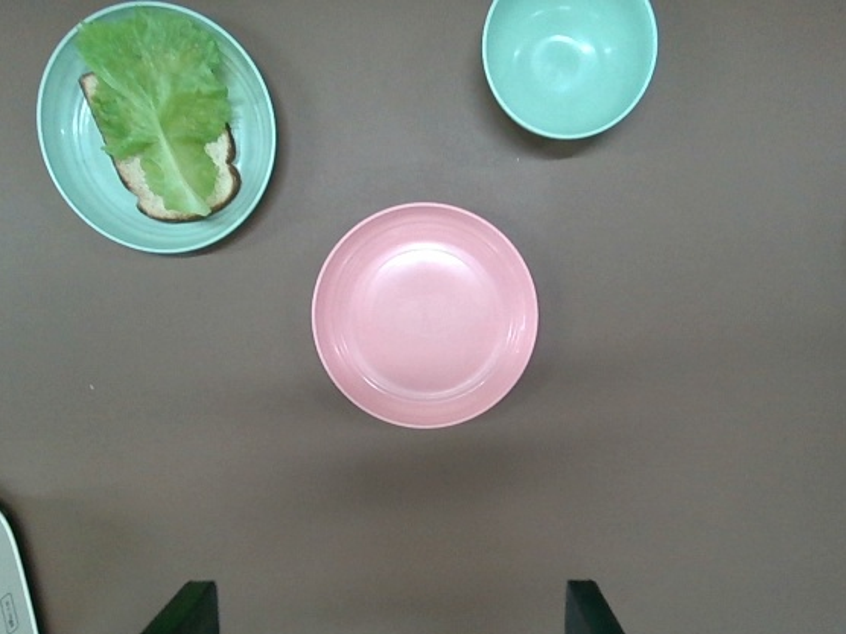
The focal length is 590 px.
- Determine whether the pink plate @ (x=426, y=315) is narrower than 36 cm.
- Yes.
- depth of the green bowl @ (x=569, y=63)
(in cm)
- 49.2 cm.
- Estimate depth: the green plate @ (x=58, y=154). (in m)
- 0.504 m.
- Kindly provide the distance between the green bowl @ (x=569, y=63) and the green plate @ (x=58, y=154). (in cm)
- 44.4 cm.
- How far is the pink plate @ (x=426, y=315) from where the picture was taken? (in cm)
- 53.5 cm.
